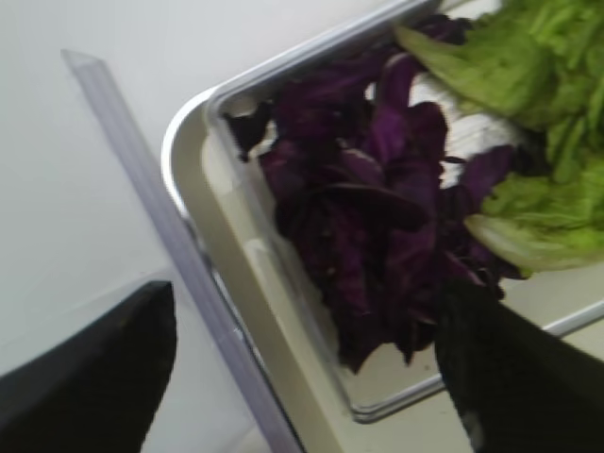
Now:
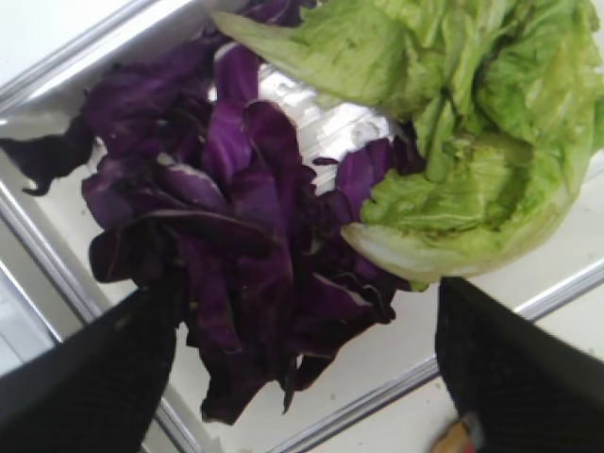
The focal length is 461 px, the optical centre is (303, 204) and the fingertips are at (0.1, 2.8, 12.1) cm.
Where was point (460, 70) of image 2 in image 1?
[596, 93]
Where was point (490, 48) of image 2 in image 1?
out of view
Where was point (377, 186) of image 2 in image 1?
[497, 185]
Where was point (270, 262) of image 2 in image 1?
[418, 235]
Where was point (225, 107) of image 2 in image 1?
[386, 105]
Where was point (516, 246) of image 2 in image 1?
out of view
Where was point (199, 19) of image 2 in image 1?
[381, 32]
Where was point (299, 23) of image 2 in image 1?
[463, 42]
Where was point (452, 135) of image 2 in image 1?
[578, 146]
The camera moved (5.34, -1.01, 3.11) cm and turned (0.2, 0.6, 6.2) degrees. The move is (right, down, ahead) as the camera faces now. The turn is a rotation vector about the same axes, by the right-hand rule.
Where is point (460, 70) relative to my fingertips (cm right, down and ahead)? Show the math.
Same point in image 1: (596, 93)
Lens distortion: small
Without the rotation = (596, 93) rotated by (-0.2, -0.6, -6.2) degrees = (576, 65)
Disparity in x = 576 - 460 = 116 px
Pixels from centre = 576 - 303 = 273 px
Depth = (focal length * move right - pixels from centre * move ahead) / disparity = (461 * 5.34 - 273 * 3.11) / 116 = (2461.74 - 849.03) / 116 = 1612.71 / 116 = 13.9 cm
Right of the camera = (x - centre x) * depth / focal length = (460 - 303) * 13.9 / 461 = 4.7 cm
Down from the camera = (y - centre y) * depth / focal length = (70 - 204) * 13.9 / 461 = -4.0 cm
From the fingertips = (right, down, depth) - fingertips = (4.7, -4.0, 13.9) - (0.1, 2.8, 12.1) = (4.6, -6.8, 1.8) cm
Is that point where the fingertips would close? no
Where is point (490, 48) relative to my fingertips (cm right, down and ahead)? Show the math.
Same point in image 1: out of view, so can't triangulate
Depth by eye ≈ 14.5 cm
Right of the camera = (x - centre x) * depth / focal length = (490 - 303) * 14.5 / 461 = 5.9 cm
Down from the camera = (y - centre y) * depth / focal length = (48 - 204) * 14.5 / 461 = -4.9 cm
From the fingertips = (right, down, depth) - fingertips = (5.9, -4.9, 14.5) - (0.1, 2.8, 12.1) = (5.8, -7.7, 2.4) cm
Is that point where the fingertips would close? no
